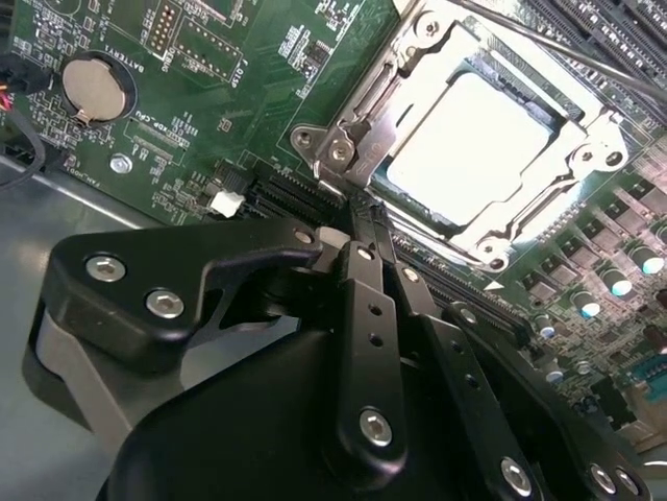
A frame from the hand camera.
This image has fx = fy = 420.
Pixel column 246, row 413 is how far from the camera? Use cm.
6.3 centimetres.
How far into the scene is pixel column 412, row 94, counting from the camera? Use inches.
5.1 inches.
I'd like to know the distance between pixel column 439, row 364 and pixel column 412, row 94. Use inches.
3.3 inches.
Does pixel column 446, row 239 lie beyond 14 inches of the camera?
No.
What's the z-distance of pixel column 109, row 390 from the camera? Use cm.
6.4 centimetres.
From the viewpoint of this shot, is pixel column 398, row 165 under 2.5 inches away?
No.
